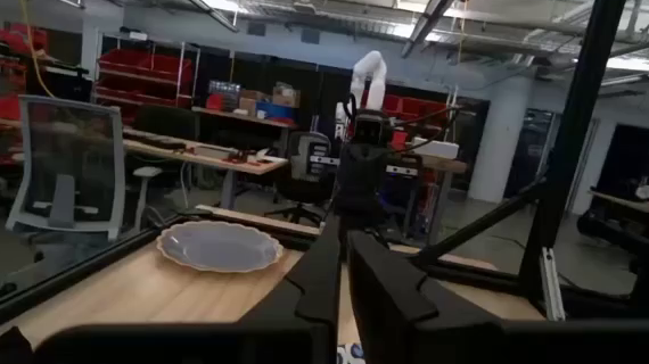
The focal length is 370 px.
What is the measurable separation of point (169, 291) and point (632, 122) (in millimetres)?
6054

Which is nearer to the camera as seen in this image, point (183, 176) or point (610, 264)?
point (183, 176)

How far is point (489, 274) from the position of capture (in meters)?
0.796

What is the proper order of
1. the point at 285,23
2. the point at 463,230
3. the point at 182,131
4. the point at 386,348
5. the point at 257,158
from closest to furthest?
the point at 386,348
the point at 463,230
the point at 257,158
the point at 182,131
the point at 285,23

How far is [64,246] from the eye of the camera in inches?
79.17

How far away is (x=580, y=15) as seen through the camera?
4.029 m

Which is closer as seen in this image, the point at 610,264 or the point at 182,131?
the point at 182,131

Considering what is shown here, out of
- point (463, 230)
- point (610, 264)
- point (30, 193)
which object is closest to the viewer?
point (463, 230)

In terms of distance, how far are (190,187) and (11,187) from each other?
156.0cm

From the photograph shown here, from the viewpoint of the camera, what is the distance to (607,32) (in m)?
0.679

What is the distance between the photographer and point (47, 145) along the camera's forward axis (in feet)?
5.680

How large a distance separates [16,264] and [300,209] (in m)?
2.072

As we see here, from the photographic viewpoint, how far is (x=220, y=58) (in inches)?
191.90

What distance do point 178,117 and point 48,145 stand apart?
1215mm

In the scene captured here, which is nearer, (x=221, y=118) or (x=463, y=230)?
(x=463, y=230)

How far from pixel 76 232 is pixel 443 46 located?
482.0 centimetres

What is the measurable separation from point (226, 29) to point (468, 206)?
157.22 inches

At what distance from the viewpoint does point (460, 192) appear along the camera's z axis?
5.169 meters

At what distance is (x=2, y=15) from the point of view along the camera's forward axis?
3.670 metres

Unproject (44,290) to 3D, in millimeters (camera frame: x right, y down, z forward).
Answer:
(-351, 136, 444)

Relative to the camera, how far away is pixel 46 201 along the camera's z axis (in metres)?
1.727

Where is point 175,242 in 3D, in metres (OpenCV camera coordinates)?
(-0.275, 0.113, 0.668)

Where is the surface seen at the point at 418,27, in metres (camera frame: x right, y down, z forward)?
(1.154, -1.902, 4.604)
